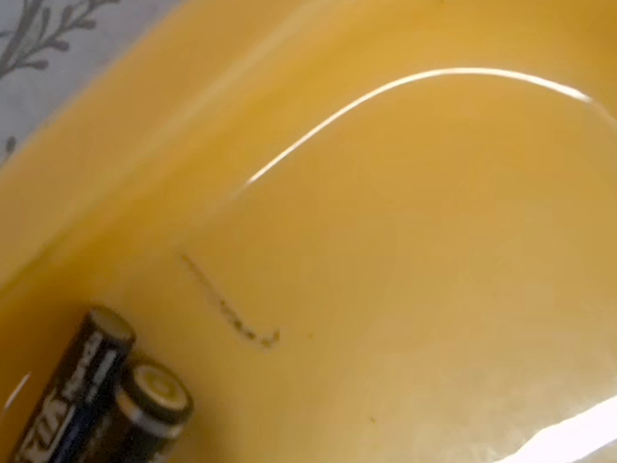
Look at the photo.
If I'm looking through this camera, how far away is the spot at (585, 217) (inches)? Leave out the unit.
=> 4.4
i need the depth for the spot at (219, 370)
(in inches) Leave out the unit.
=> 4.3
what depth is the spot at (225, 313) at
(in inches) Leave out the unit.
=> 4.3
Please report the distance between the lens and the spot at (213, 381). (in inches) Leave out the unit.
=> 4.3
